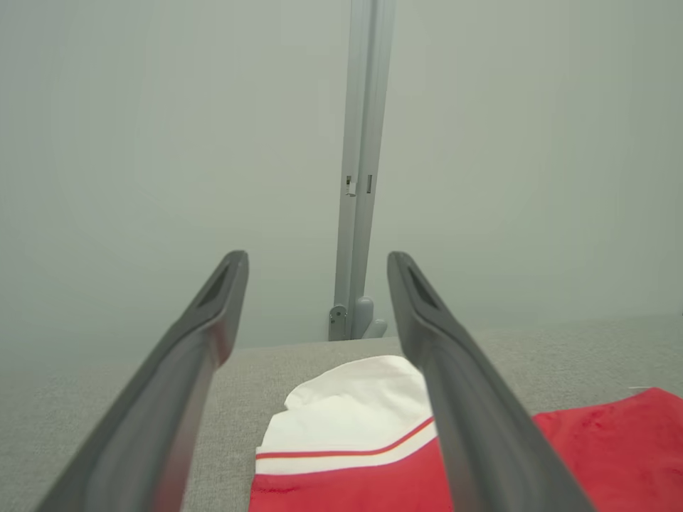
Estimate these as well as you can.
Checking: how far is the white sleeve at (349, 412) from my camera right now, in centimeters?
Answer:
Approx. 28.1 cm
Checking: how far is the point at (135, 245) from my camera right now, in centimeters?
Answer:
Approx. 56.2 cm
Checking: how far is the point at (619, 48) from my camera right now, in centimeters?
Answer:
Approx. 64.8 cm
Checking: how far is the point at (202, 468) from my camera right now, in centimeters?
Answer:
Approx. 24.1 cm
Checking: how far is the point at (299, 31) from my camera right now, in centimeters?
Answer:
Approx. 50.1 cm
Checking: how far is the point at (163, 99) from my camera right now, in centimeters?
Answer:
Approx. 48.9 cm
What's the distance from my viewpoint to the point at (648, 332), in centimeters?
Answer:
Approx. 48.3 cm
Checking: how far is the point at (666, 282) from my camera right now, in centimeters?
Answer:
Approx. 92.8 cm
